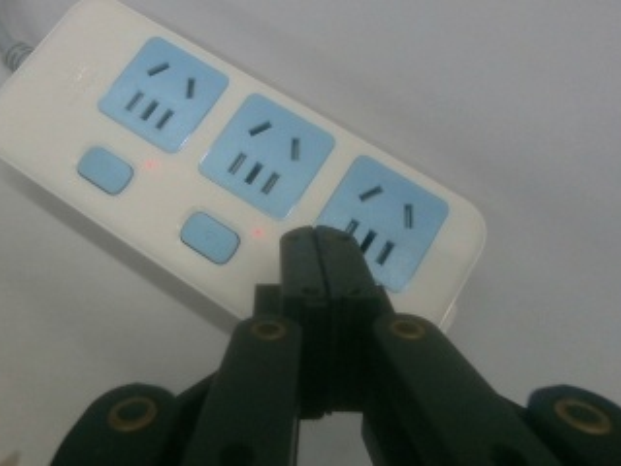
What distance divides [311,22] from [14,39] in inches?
4.76

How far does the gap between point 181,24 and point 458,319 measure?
167 millimetres

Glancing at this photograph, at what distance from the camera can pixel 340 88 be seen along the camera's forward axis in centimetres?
17.8

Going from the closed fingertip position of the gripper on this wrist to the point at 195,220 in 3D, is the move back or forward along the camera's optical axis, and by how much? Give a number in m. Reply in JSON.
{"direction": "forward", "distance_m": 0.018}

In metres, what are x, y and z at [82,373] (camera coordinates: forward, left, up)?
(0.145, 0.082, -0.051)

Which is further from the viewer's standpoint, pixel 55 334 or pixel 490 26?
pixel 490 26

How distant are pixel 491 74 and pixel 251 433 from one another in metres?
0.183

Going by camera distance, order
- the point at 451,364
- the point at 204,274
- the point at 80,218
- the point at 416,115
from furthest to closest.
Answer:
the point at 416,115 > the point at 80,218 > the point at 204,274 > the point at 451,364

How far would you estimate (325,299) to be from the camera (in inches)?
3.12

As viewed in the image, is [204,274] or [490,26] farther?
[490,26]

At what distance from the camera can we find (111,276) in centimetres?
15.3

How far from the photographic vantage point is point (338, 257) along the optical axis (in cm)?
9.1

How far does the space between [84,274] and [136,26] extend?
0.304 ft

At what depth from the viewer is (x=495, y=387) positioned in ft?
0.510

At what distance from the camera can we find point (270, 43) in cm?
18.1

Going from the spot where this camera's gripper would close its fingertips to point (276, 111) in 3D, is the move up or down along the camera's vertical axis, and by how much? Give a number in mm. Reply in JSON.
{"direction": "up", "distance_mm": 47}

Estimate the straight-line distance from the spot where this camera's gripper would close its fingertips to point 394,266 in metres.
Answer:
0.032

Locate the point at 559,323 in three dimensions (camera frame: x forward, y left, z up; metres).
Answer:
(0.163, -0.091, -0.033)

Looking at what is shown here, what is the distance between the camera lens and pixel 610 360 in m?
0.161

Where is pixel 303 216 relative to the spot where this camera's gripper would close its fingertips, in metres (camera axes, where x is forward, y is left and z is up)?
(0.020, 0.002, 0.012)

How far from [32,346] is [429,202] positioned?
14.8cm

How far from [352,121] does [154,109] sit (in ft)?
0.259

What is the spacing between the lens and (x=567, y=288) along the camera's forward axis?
166 mm

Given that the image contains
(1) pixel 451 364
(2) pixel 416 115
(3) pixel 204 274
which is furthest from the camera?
(2) pixel 416 115

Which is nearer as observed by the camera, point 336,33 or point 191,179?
point 191,179

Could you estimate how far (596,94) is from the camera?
18.6 centimetres

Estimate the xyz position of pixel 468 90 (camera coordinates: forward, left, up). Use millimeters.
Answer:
(182, -66, 60)
